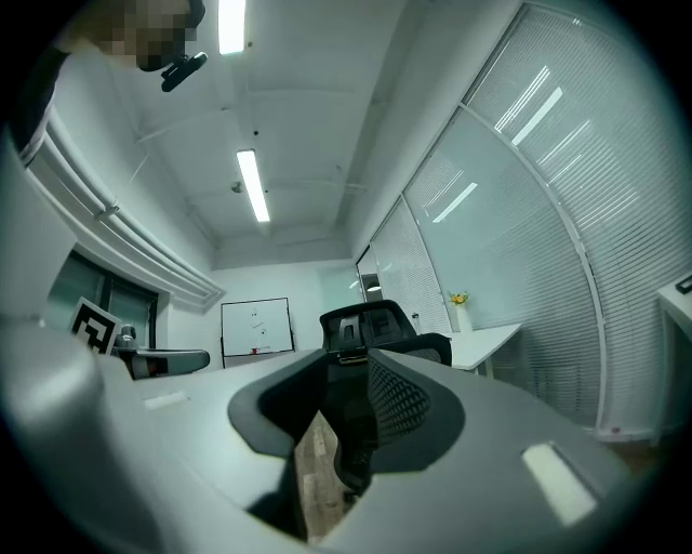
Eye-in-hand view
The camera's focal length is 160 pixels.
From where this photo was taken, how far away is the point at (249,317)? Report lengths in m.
About 2.49 meters.
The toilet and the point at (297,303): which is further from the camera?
I don't see a toilet.
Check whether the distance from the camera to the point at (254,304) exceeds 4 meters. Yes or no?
no
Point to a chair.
(373,326)
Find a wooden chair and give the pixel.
There isn't a wooden chair in this view.
